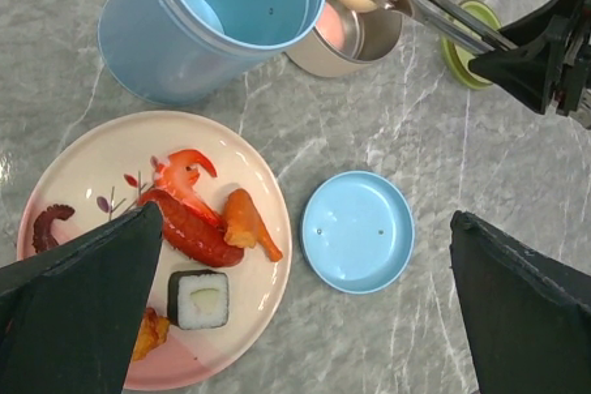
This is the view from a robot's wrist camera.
**Question:** How much is the width of the plate at (356, 227) (m)? Leave out the unit.
**Answer:** 0.110

**Question:** 0.019 m of clearance, enough for the food at (197, 294)?
**Answer:** nope

**Question:** Estimate the true distance between the food at (197, 294) and the plate at (356, 227). In m, please. Leave out the unit.
**Answer:** 0.174

**Question:** At what distance from the camera does the food at (197, 294) appear (m)? Leave out the unit.
**Answer:** 0.379

